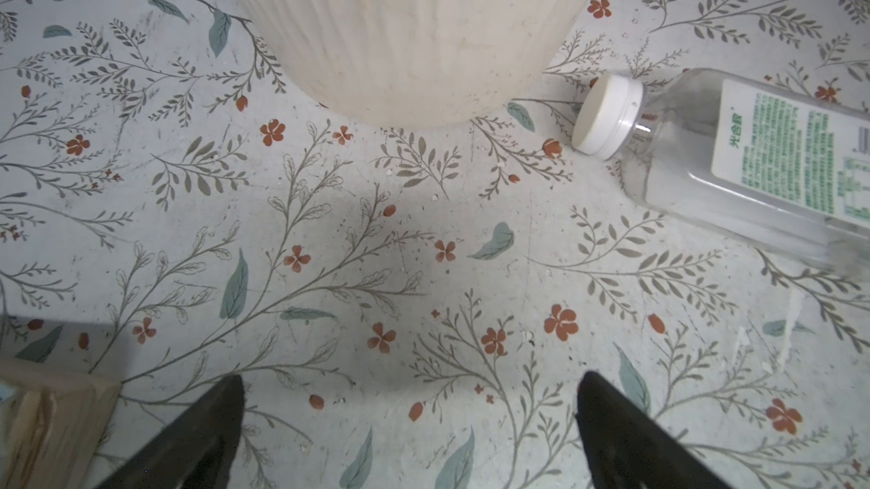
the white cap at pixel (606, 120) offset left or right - right 3.8 in
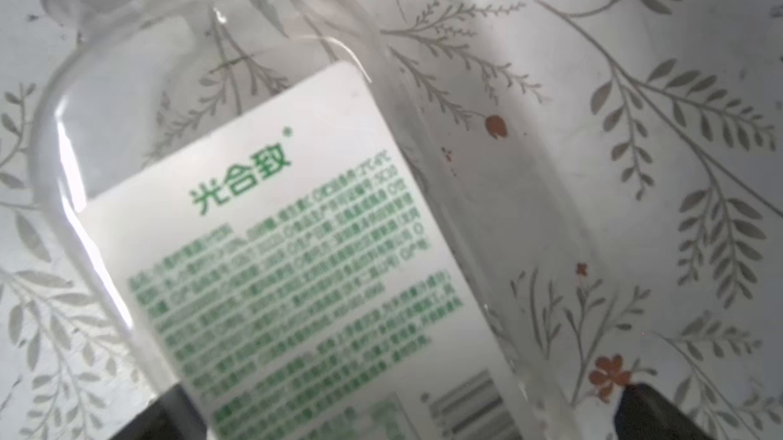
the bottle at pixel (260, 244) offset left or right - left 1.1 in
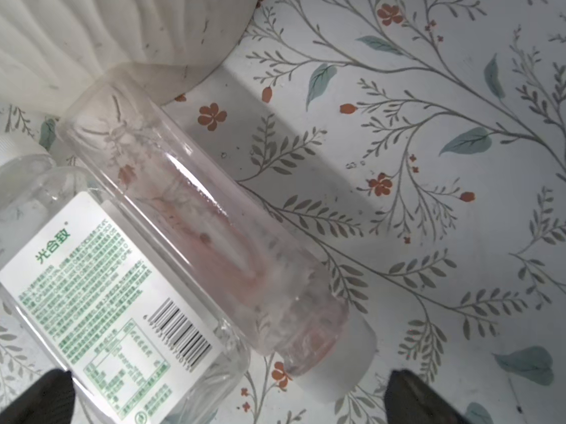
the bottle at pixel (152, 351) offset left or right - left 1.4 in
